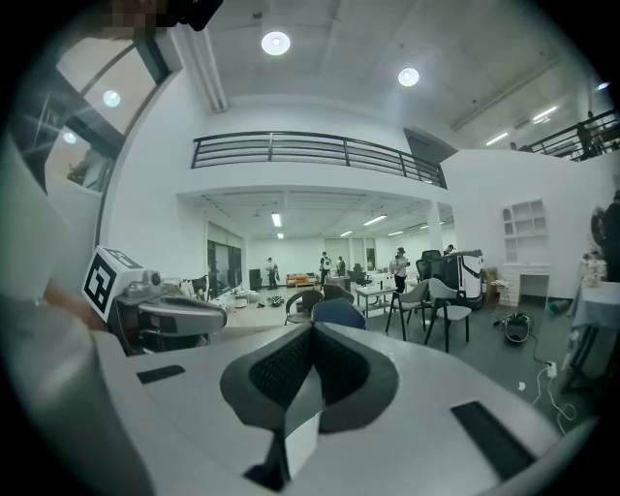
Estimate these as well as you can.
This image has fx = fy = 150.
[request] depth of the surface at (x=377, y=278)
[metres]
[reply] 5.802 metres
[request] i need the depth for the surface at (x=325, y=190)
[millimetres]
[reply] 2746 millimetres
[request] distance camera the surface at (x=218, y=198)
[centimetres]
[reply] 306.4 centimetres
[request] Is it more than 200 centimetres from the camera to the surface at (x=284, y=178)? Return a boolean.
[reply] True
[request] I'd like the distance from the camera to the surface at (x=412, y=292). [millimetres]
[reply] 1636 millimetres
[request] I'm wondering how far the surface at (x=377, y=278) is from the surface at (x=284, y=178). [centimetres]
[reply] 531.0 centimetres
